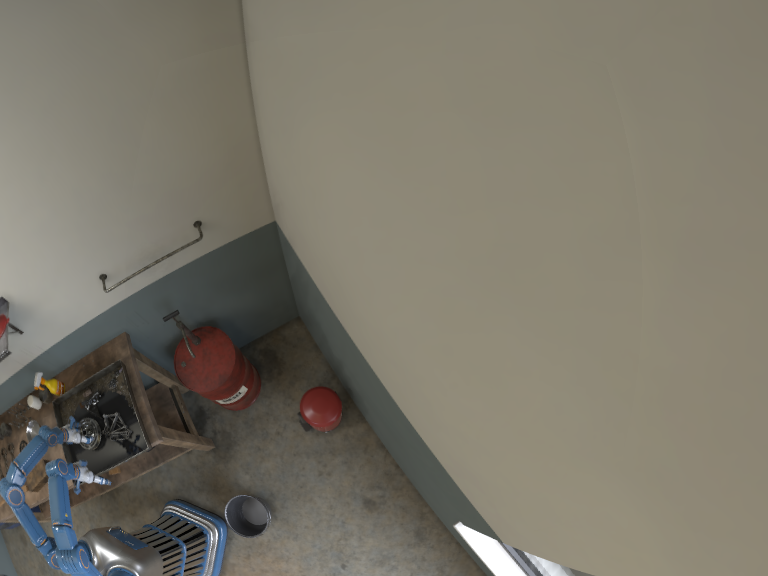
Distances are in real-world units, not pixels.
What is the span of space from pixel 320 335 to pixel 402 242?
152.7cm

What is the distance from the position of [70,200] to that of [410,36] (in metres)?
1.181

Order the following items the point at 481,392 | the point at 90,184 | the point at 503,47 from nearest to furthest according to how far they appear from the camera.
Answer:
the point at 503,47 < the point at 481,392 < the point at 90,184

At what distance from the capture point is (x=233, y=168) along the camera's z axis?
1.142 m

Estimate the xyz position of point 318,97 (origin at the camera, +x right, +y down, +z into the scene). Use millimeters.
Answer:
(-130, -377, 567)

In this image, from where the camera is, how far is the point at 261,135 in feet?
3.490

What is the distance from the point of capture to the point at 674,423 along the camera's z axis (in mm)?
229

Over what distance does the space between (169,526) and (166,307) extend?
1316 millimetres

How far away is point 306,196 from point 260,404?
172.7 cm

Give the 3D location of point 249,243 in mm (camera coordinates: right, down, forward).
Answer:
(-669, -221, 1536)

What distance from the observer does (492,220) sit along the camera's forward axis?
36.2 centimetres

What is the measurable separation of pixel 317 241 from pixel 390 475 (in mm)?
1706

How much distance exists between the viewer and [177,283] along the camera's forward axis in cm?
140.1

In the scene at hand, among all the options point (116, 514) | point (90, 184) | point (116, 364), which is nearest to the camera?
point (90, 184)

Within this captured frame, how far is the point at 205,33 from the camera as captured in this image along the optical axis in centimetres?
66.1

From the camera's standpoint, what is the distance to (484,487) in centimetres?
80.1

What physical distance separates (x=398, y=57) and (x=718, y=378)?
19.33 inches

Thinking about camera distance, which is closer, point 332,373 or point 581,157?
point 581,157

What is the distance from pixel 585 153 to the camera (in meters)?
0.223

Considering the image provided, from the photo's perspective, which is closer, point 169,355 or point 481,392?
point 481,392

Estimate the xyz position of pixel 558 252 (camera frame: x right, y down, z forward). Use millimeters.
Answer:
(176, -36, 299)

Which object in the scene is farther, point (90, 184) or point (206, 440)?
point (206, 440)

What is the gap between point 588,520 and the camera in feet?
1.377
